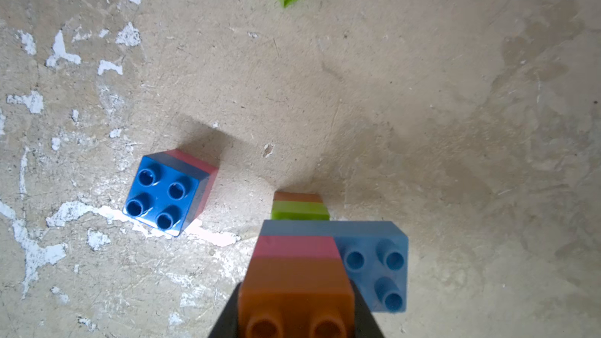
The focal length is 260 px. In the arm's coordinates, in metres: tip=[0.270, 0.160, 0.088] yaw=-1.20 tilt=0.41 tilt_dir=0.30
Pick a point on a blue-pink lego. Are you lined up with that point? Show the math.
Blue-pink lego: pixel (164, 195)
Going straight down, the gripper lands at: (292, 296)
Error right in the image ≈ -0.065 m
Error up in the image ≈ 0.025 m
Image right, in the arm's axes = (cos(yaw), sin(yaw)) = (cos(-1.20), sin(-1.20)) = (0.362, -0.932)
Image up, in the arm's axes = (-sin(yaw), cos(yaw)) = (0.932, 0.362)
Move = error right * image right + error up * image up = -0.065 * (0.362, -0.932) + 0.025 * (0.932, 0.362) = (0.000, 0.070) m
New position = tip + move = (0.270, 0.160) + (0.000, 0.070) = (0.270, 0.230) m
Length of the move = sqrt(0.000^2 + 0.070^2) = 0.070 m
Lined up (within 0.02 m)? 0.070 >= 0.02, so no
